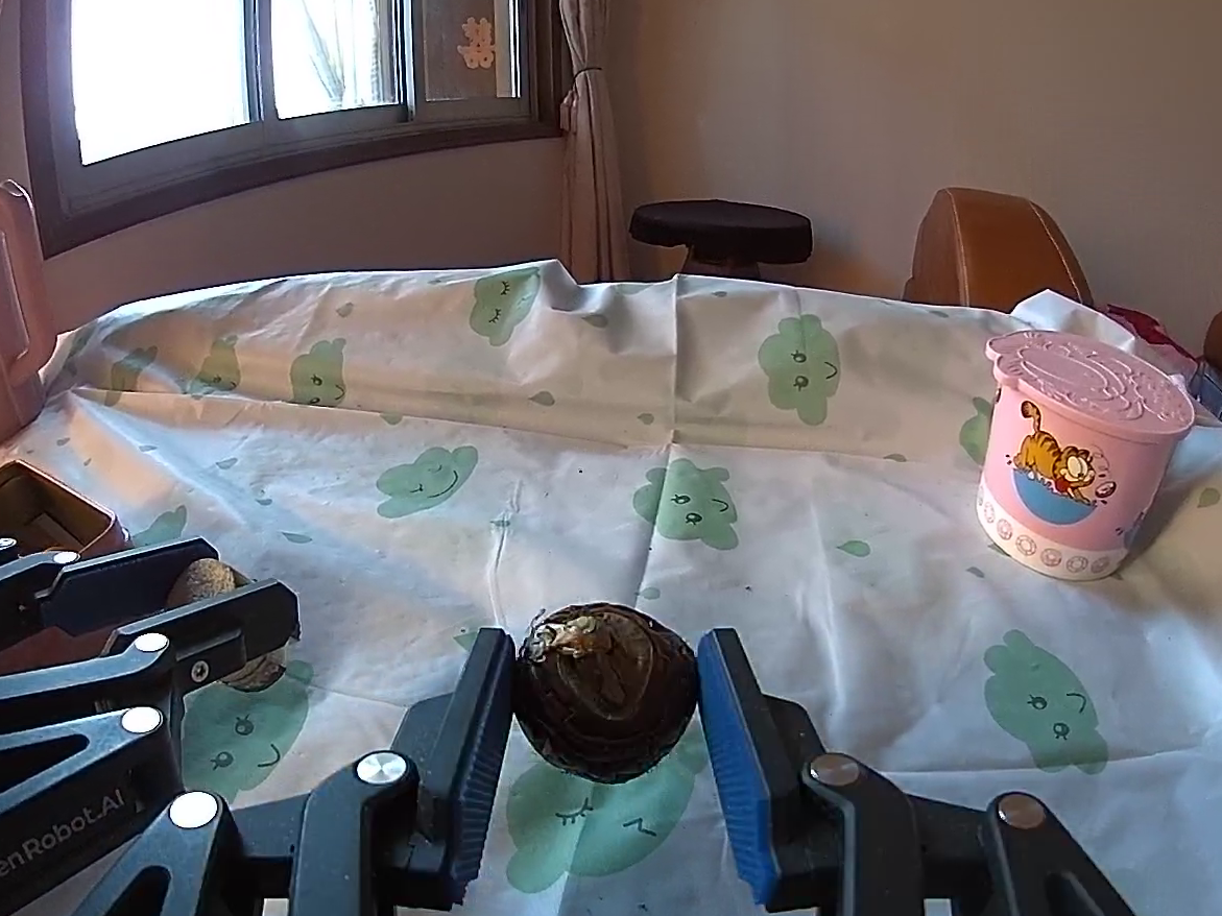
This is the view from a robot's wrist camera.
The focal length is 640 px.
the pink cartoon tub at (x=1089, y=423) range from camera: 7.4 in
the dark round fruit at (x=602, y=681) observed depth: 4.3 in
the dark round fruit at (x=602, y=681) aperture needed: 1.3 in
